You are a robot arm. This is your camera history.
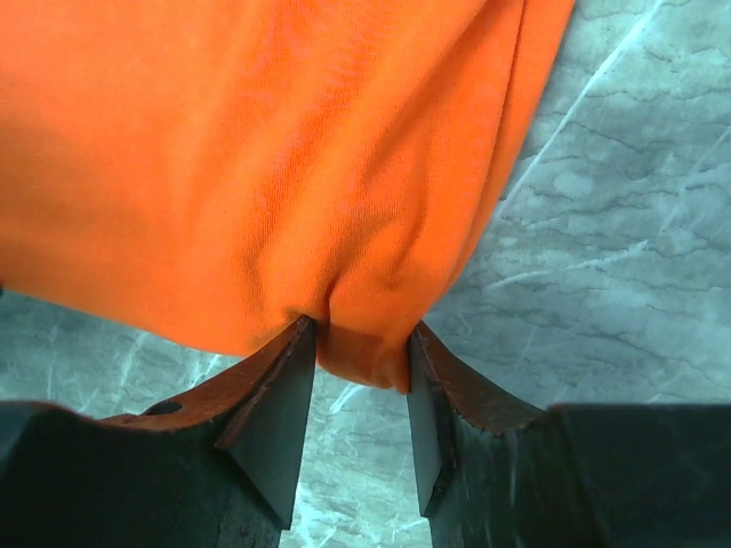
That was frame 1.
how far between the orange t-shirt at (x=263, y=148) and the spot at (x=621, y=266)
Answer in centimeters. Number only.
10.9
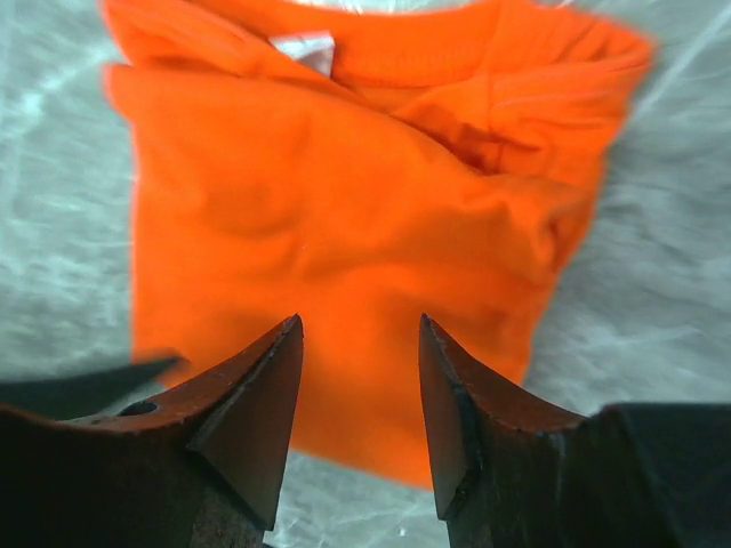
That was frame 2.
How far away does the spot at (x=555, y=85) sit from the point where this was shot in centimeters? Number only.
16.0
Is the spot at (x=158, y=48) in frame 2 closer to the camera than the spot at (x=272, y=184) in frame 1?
no
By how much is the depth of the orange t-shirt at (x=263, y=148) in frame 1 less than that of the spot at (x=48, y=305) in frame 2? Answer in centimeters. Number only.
18.6
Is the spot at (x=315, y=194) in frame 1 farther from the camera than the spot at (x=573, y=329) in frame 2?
no
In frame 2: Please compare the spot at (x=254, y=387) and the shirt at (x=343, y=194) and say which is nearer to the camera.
spot at (x=254, y=387)
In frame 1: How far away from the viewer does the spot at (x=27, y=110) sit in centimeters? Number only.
14.6
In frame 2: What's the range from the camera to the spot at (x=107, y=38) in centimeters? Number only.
23.1
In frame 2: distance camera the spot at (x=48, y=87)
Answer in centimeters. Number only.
25.2
